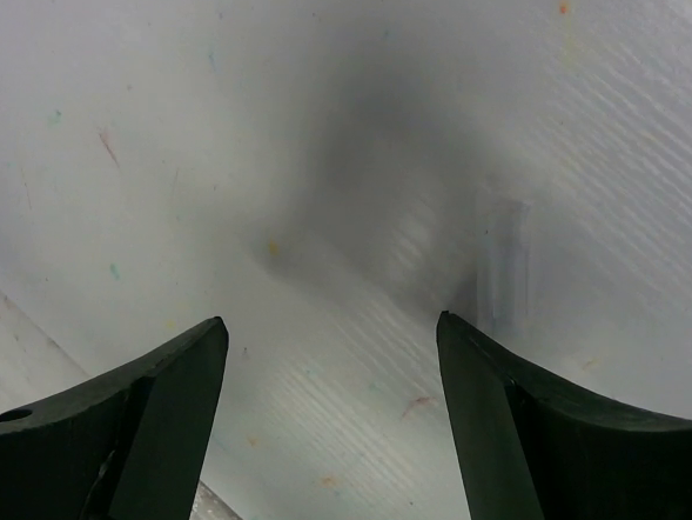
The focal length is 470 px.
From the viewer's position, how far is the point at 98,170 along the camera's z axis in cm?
18.6

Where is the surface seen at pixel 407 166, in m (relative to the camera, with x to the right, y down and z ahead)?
(0.018, -0.027, 0.137)

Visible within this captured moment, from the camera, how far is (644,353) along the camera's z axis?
0.428 ft

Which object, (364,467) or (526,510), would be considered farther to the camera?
(364,467)

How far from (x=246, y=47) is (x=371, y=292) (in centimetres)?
8.7

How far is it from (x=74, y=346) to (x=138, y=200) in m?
0.11

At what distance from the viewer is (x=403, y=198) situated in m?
0.14

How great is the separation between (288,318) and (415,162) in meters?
0.08

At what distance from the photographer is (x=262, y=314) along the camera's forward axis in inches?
7.11

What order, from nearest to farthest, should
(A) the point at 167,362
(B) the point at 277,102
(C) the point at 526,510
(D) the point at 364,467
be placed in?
(C) the point at 526,510 < (A) the point at 167,362 < (B) the point at 277,102 < (D) the point at 364,467

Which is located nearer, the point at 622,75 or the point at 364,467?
the point at 622,75

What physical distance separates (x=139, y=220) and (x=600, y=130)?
16.5 cm

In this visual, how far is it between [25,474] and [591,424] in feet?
0.24

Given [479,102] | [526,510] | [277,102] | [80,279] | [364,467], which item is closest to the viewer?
[526,510]

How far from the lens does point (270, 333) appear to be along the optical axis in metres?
0.18

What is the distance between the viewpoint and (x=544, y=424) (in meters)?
0.07

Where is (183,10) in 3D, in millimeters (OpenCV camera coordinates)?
(-51, -78, 146)

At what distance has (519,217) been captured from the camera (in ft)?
0.43

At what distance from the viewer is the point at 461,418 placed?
4.72 inches

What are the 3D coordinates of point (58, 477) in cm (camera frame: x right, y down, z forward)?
(-4.0, 3.0, 6.4)

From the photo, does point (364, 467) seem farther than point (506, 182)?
Yes

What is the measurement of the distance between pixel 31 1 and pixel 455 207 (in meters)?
0.17

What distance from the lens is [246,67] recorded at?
0.475 ft
